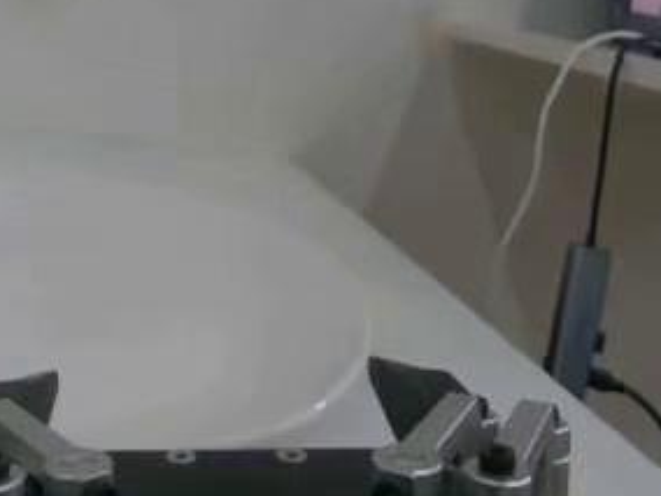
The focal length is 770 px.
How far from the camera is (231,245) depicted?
1.487 feet

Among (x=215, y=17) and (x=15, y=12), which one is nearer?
(x=15, y=12)

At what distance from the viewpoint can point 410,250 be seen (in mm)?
861

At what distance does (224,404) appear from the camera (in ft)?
1.02

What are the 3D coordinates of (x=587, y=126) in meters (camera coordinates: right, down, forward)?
(0.243, -0.118, 0.795)

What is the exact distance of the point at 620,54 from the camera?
560 mm

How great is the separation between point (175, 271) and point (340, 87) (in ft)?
1.27

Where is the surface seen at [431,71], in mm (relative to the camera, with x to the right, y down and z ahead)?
(98, -178, 794)

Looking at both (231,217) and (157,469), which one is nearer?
(157,469)

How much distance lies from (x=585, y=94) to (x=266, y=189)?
335 millimetres

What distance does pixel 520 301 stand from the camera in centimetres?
90.3

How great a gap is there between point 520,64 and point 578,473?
54.0 cm

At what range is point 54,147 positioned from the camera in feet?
2.09

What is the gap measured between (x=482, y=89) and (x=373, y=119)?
118mm

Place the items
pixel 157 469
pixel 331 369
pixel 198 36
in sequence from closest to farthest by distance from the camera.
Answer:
1. pixel 157 469
2. pixel 331 369
3. pixel 198 36

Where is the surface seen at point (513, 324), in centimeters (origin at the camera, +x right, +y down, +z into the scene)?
(19.8, 8.4, 91.9)

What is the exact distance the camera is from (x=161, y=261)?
43.7cm

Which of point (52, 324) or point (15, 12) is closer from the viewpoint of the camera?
point (52, 324)

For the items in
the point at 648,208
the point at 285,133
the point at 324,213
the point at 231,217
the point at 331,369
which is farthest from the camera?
the point at 648,208

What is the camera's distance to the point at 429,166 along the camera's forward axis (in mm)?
832

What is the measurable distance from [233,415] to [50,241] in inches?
7.69

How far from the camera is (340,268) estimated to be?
0.42m

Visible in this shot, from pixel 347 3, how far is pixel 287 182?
0.627 feet
